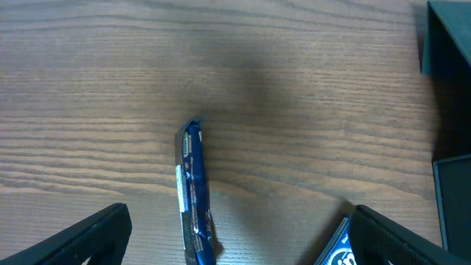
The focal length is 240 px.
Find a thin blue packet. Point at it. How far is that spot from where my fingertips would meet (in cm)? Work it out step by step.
Where the fingertips would meet: at (234, 217), depth ≈ 9.5 cm
Thin blue packet: at (192, 185), depth ≈ 21.3 cm
Forward = object depth − fingertip depth = 21.3 − 9.5 = 11.8 cm
Right of the fingertips ≈ -3.9 cm
Down from the fingertips ≈ 1.3 cm
Total distance = √(forward² + right² + down²) = √(11.8² + (-3.9)² + 1.3²) = 12.5 cm
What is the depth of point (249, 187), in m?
0.24
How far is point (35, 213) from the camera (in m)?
0.24
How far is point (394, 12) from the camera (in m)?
0.29
